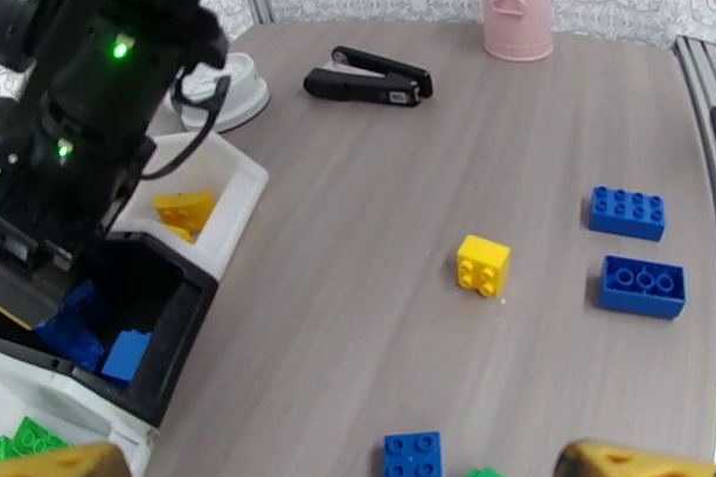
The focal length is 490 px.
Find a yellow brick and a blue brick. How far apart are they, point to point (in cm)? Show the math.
Yellow brick: pixel (484, 264), depth ≈ 31.1 cm
Blue brick: pixel (412, 472), depth ≈ 23.9 cm
Difference across the image ≈ 12.3 cm
Depth difference = 31.1 - 23.9 = 7.2 cm
Total distance = √(difference across the image² + depth difference²) = √(12.3² + 7.2²) = 14.3 cm
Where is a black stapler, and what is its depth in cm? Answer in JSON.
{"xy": [366, 80], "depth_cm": 51.6}
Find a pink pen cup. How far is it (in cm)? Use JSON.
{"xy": [516, 7], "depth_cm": 48.3}
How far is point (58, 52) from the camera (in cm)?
15.6
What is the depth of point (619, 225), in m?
0.325
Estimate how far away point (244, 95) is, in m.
0.551
